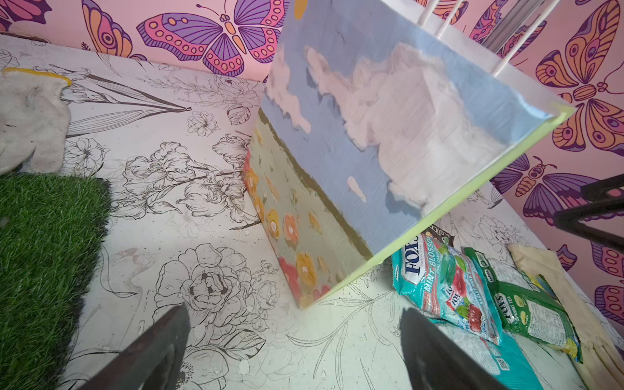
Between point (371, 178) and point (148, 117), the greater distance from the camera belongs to point (148, 117).
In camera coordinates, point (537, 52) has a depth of 64 cm.
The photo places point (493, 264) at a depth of 44 cm.
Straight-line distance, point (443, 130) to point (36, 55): 61 cm.
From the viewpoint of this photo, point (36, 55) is 34 cm away.
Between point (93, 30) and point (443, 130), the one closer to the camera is point (443, 130).
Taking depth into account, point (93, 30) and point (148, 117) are 23 cm apart.
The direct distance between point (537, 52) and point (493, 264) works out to 57 cm.
